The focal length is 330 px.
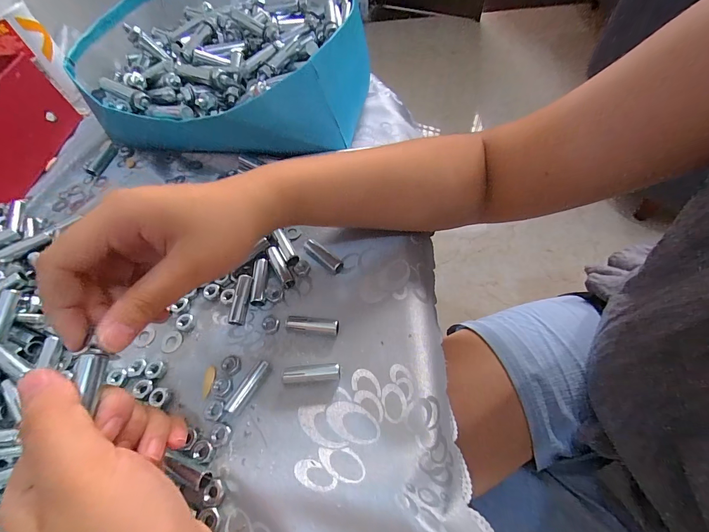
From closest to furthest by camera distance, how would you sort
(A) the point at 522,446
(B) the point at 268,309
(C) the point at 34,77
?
(B) the point at 268,309, (A) the point at 522,446, (C) the point at 34,77

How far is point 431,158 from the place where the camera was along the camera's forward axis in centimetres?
26.0

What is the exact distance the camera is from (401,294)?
0.257 meters

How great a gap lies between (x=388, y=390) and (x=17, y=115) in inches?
18.84

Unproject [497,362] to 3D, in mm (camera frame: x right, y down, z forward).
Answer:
(137, 92, 312)

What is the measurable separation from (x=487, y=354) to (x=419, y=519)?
175 mm

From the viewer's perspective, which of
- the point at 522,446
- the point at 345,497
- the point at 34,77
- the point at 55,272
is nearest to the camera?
the point at 55,272

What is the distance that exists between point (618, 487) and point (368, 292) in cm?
27.1

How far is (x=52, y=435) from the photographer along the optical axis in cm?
12.5

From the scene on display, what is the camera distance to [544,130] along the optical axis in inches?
10.34

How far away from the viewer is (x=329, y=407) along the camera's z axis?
0.217 m

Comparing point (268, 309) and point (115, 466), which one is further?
point (268, 309)

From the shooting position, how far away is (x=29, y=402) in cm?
13.3

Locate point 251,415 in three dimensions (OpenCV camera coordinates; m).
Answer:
(-0.069, 0.100, 0.218)

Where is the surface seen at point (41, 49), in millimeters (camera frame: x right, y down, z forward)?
(-378, -262, 394)

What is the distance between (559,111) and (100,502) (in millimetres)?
351

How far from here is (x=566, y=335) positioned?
33.2cm

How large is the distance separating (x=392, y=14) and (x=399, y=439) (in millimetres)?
2598

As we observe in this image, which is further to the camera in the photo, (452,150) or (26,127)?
(26,127)

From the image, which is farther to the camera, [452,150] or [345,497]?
[452,150]

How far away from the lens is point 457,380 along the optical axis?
11.66 inches

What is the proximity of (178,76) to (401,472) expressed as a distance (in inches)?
14.00

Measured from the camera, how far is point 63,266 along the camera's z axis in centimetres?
14.7
